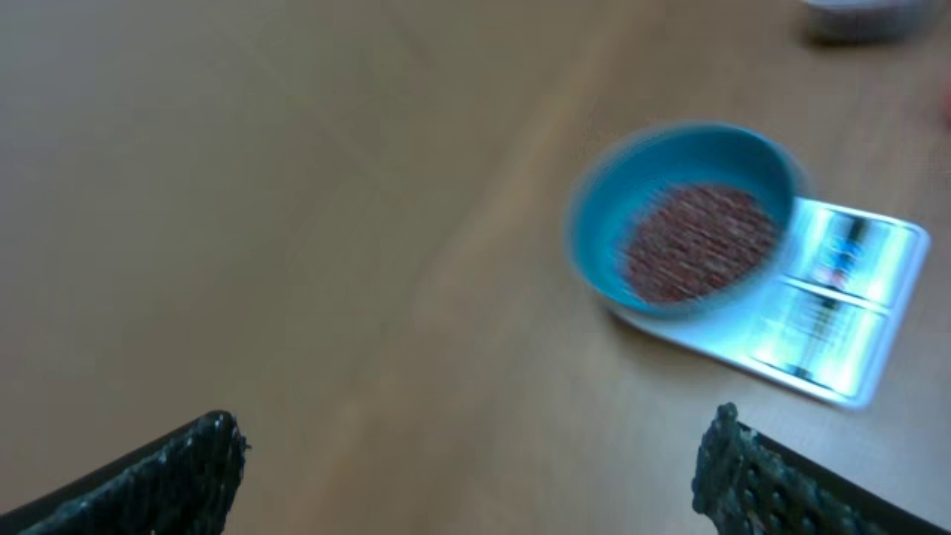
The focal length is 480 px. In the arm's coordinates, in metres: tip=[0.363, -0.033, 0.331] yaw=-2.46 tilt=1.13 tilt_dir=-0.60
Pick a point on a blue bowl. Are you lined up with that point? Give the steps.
Blue bowl: pixel (694, 153)
Going straight down, the gripper lands: below the picture
Gap right in the picture ≈ 0.065 m
Gap up in the picture ≈ 0.286 m
Picture right, in the arm's axes = (cos(yaw), sin(yaw)) = (cos(-2.46), sin(-2.46)) = (-0.777, -0.630)
Picture up, in the arm's axes = (-sin(yaw), cos(yaw)) = (0.630, -0.777)
Move = gap right × picture right + gap up × picture up = 0.065 × (-0.777, -0.630) + 0.286 × (0.630, -0.777) = (0.130, -0.263) m
Goal = tip + move = (0.363, -0.033) + (0.130, -0.263) = (0.493, -0.296) m
Length of the move = √(0.130² + (-0.263)²) = 0.293 m
Lined up (within 0.02 m)? 0.293 ≥ 0.02, so no
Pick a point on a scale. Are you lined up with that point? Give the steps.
Scale: pixel (807, 329)
Going straight down, the gripper lands: below the picture
Gap right in the picture ≈ 0.100 m
Gap up in the picture ≈ 0.139 m
Picture right, in the arm's axes = (cos(yaw), sin(yaw)) = (cos(-2.46), sin(-2.46)) = (-0.777, -0.630)
Picture up, in the arm's axes = (-sin(yaw), cos(yaw)) = (0.630, -0.777)
Move = gap right × picture right + gap up × picture up = 0.100 × (-0.777, -0.630) + 0.139 × (0.630, -0.777) = (0.010, -0.171) m
Goal = tip + move = (0.363, -0.033) + (0.010, -0.171) = (0.373, -0.204) m
Length of the move = √(0.010² + (-0.171)²) = 0.171 m
Lined up (within 0.02 m)? 0.171 ≥ 0.02, so no
